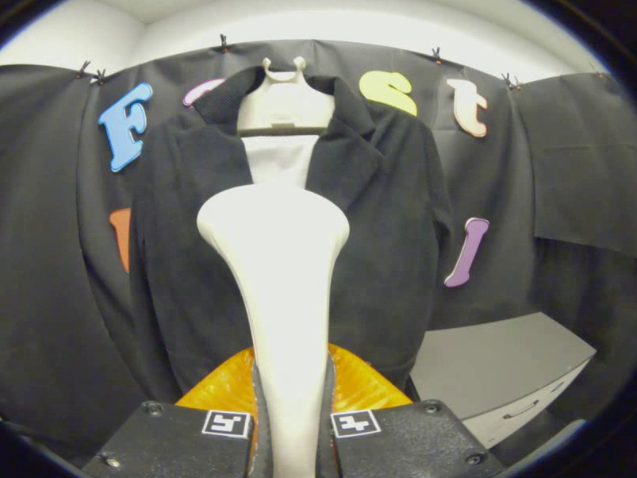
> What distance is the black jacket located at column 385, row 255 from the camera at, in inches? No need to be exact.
The black jacket located at column 385, row 255 sits about 11in away.
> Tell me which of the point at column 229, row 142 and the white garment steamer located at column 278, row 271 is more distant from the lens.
My answer is the point at column 229, row 142.
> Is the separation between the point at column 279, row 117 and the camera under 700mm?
Yes
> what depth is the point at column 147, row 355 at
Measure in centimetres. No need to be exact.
29cm or so.
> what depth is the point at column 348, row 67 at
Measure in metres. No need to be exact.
It's 0.67m away.
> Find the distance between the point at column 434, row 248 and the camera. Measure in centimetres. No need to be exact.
30cm, roughly.
